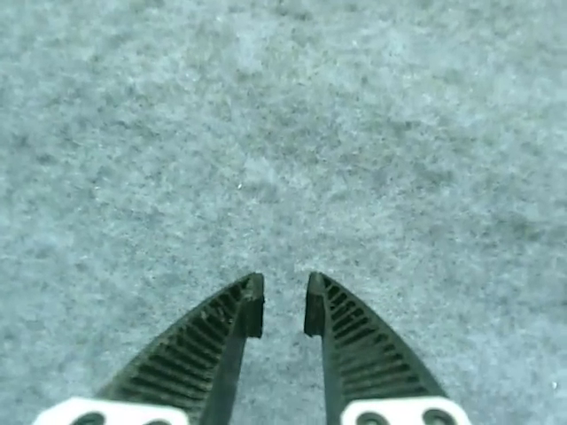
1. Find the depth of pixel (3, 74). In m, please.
~0.147 m.
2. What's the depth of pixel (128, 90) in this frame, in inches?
~5.8 in.
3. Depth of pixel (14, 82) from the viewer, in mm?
~146 mm.
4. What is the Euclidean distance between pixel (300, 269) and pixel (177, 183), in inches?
~2.1 in.
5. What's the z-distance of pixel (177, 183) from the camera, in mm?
~143 mm.
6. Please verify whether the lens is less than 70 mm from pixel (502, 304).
No.
